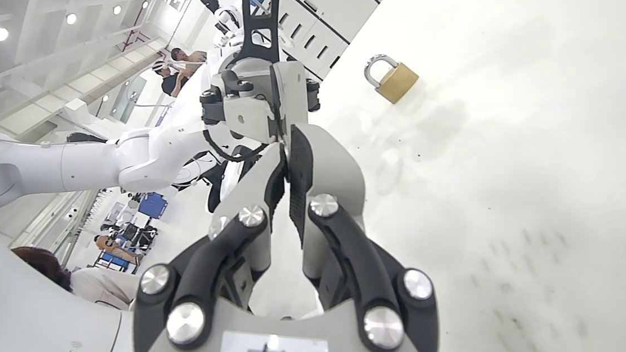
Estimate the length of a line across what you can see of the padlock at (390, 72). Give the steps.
True size: about 4.0 cm
Endpoints: (376, 90), (399, 63)
Size in pixels = sqrt((399 - 376)^2 + (90 - 63)^2) = 35 px
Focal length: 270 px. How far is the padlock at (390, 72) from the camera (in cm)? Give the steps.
Distance from the camera = focal length * true size / size in pixels = 270 * 4.0 / 35 = 30.9 cm
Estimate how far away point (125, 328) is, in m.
0.351
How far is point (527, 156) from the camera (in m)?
0.176
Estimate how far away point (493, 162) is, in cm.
19.6
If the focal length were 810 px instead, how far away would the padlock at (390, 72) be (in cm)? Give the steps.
Distance from the camera = focal length * true size / size in pixels = 810 * 4.0 / 35 = 92.6 cm
